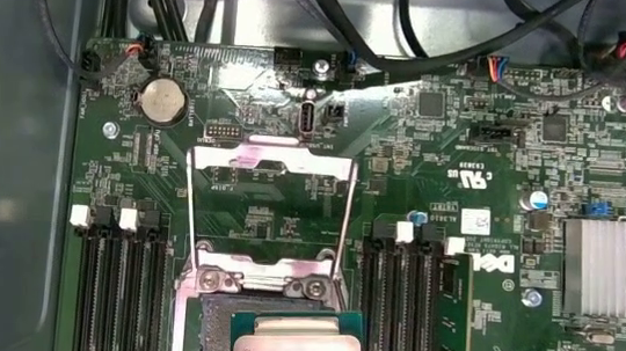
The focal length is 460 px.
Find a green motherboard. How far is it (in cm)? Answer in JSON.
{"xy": [449, 155], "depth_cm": 21.0}
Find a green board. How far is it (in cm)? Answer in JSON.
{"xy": [426, 152], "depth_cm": 21.1}
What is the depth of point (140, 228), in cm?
19.7
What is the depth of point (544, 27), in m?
0.21
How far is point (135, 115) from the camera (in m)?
0.21
